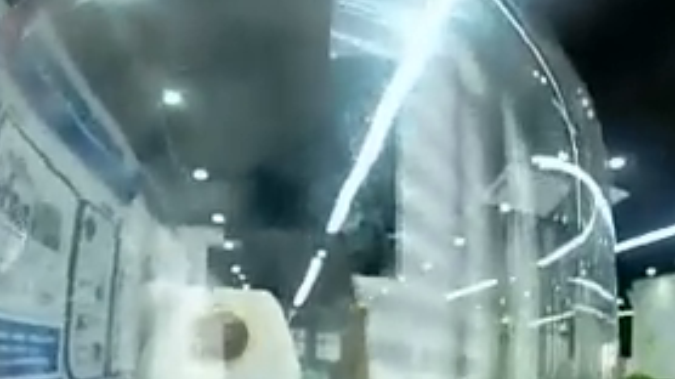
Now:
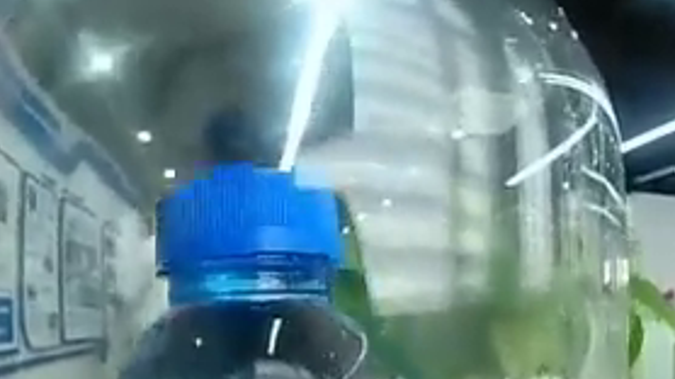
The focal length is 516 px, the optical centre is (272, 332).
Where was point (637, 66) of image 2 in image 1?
out of view
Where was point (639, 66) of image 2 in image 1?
out of view
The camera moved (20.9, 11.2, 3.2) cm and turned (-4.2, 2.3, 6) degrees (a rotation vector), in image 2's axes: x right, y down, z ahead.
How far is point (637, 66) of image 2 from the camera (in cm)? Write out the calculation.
Same point in image 1: out of view, so can't triangulate
Depth ≈ 253.0 cm
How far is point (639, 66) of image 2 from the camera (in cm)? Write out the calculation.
Same point in image 1: out of view, so can't triangulate
Depth ≈ 251.4 cm
